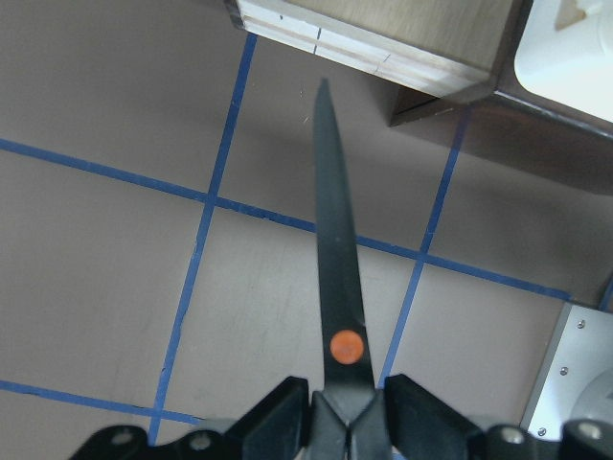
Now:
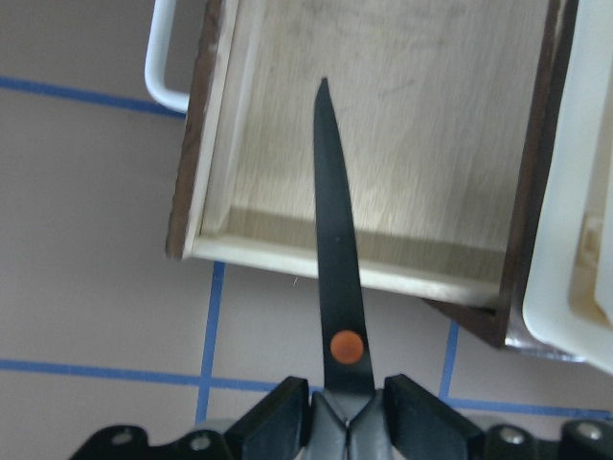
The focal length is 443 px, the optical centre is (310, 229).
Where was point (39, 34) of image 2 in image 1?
out of view
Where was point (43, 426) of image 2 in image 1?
[63, 193]
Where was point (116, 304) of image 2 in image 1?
[146, 91]
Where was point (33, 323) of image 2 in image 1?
[68, 94]
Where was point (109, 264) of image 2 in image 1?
[145, 53]
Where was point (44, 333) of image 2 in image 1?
[77, 106]
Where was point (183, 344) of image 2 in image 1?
[200, 141]
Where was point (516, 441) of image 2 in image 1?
on the gripper
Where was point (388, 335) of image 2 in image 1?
[384, 170]
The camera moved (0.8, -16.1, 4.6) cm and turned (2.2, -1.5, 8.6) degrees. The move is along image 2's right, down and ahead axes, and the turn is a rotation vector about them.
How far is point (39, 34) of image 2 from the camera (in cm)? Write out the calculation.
Same point in image 1: out of view, so can't triangulate
Depth by eye: about 36.9 cm
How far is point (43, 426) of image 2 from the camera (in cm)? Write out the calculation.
Same point in image 1: (63, 193)
Lens distortion: small
Corrected for the turn = (63, 193) rotated by (-2.2, 1.5, -8.6) degrees = (77, 246)
Shift in y = 246 - 426 = -180 px
Pixels from centre = 246 - 229 = 17 px
Depth = (focal length * move down - pixels from centre * move ahead) / shift = (443 * (-16.1) - 17 * 4.6) / (-180) = (-7132.3 - 78.2) / (-180) = -7210.5 / (-180) = 40.1 cm
